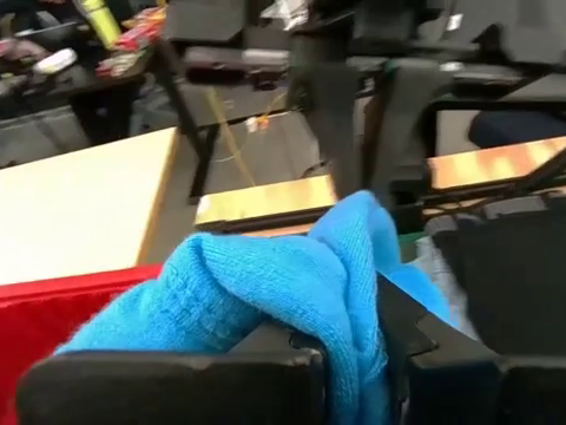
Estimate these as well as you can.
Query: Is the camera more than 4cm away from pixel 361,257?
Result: yes
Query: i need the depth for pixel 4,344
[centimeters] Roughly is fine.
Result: 46cm
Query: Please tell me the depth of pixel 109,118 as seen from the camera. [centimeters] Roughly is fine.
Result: 220cm
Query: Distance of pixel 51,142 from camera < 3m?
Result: yes
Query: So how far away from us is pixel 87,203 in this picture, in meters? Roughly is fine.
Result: 0.85m
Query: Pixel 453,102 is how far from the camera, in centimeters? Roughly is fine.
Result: 22cm
